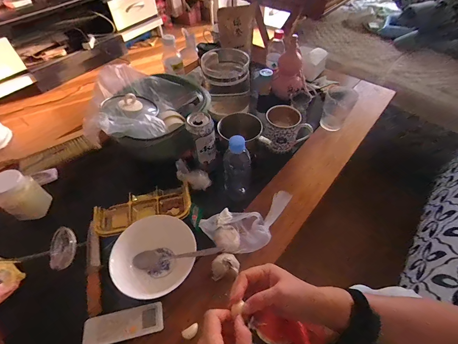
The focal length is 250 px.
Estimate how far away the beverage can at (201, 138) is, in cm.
60.3
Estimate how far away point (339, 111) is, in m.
0.72
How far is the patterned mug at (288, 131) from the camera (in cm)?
68.7
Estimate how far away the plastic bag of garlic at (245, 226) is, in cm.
54.3
